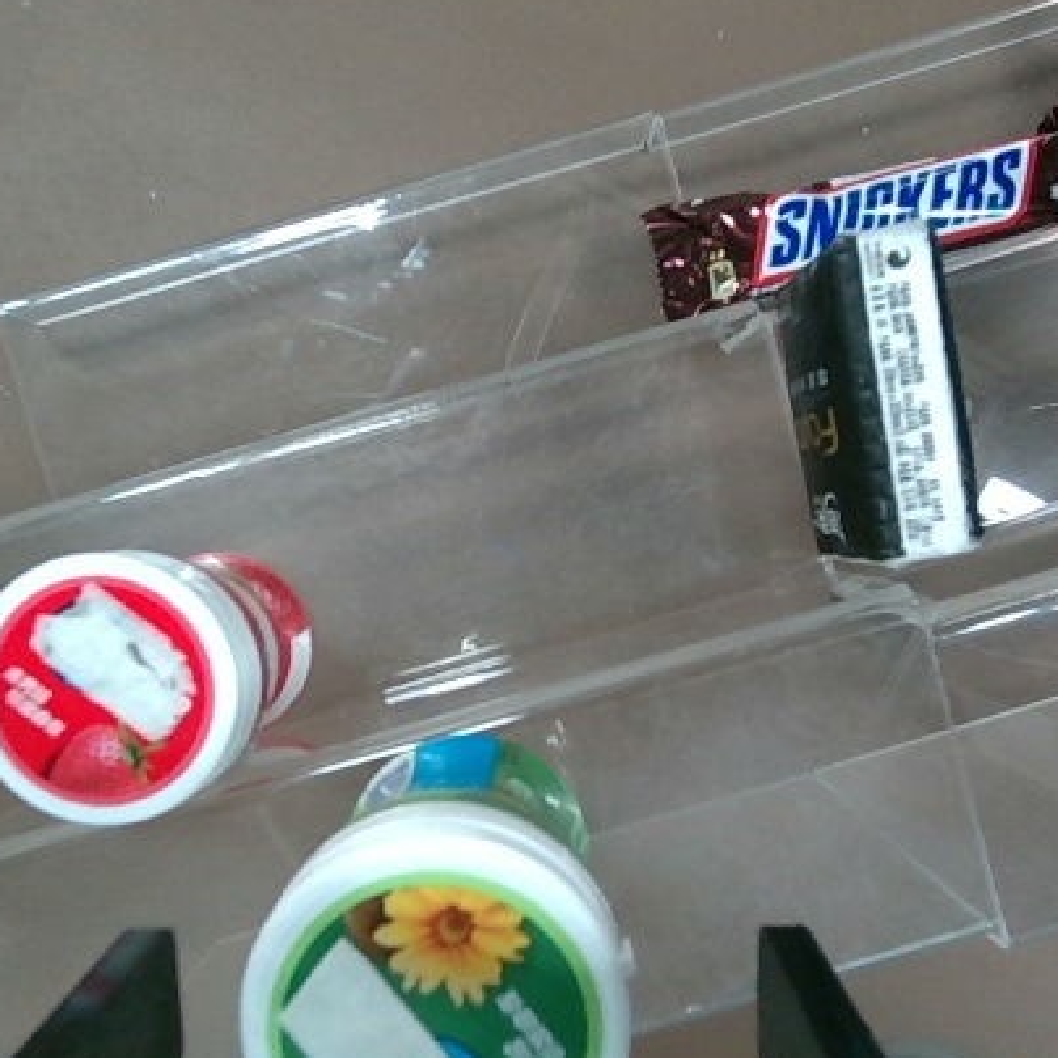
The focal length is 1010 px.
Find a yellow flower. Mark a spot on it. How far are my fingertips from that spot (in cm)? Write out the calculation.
Where the fingertips would meet: at (472, 940), depth ~ 15.5 cm
Yellow flower: at (449, 936), depth ~ 13.7 cm
Ahead = object depth - fingertip depth = 13.7 - 15.5 = -1.8 cm
Right of the fingertips ~ -0.2 cm
Down from the fingertips ~ -0.7 cm
Straight-line distance = sqrt(ahead**2 + right**2 + down**2) = sqrt((-1.8)**2 + (-0.2)**2 + (-0.7)**2) = 1.9 cm
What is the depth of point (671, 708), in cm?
22.4
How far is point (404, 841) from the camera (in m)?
0.140
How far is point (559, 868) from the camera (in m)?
0.144
